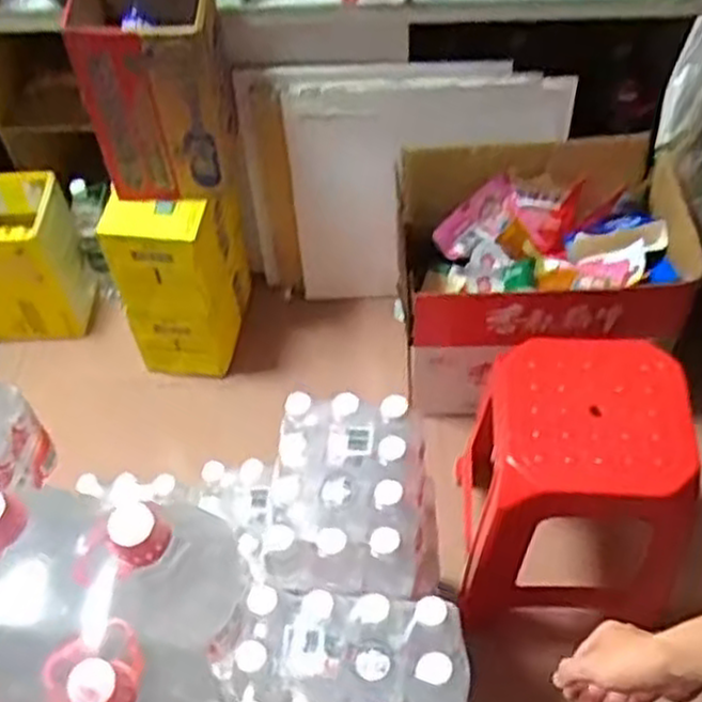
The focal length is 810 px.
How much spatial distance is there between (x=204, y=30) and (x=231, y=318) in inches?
24.98

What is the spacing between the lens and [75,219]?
6.096 ft

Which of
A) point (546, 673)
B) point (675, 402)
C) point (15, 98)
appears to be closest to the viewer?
point (675, 402)

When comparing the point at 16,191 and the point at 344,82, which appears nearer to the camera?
the point at 344,82

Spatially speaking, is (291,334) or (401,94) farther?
(291,334)

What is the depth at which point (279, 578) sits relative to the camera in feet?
3.030

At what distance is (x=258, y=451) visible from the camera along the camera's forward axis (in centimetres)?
187.9

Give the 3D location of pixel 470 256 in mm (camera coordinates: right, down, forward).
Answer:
(255, -200, 1745)

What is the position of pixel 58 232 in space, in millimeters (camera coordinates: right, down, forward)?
(-649, -262, 1808)

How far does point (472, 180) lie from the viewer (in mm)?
1730

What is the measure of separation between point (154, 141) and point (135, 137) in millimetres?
34

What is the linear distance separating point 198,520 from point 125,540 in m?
0.128

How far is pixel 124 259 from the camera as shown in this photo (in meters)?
1.614

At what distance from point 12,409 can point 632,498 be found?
884 mm

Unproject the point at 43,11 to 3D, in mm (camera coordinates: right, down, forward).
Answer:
(-586, -646, 1578)

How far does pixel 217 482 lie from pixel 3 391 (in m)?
0.328

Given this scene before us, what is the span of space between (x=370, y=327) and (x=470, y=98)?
620 mm

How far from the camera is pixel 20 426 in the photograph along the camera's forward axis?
1.121 m

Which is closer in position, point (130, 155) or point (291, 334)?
point (130, 155)

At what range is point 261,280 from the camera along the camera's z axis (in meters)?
1.997

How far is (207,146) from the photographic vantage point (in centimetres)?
152.7

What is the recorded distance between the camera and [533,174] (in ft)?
5.648

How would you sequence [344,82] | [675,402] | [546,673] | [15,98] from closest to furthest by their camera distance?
[675,402] < [546,673] < [344,82] < [15,98]
